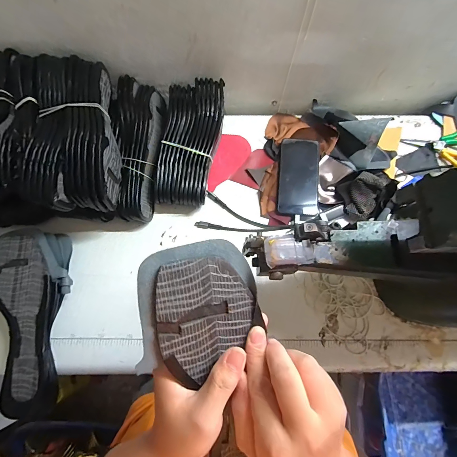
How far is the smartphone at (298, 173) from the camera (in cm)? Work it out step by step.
Edges: (295, 139), (293, 216)
True size across the line of sight ~ 15.4 cm
Apparent size = sqrt((295 - 293)**2 + (216 - 139)**2) = 77 px
Focal length ~ 270 px
Distance from the camera = focal length * true size / apparent size = 270 * 15.4 / 77 = 54.0 cm
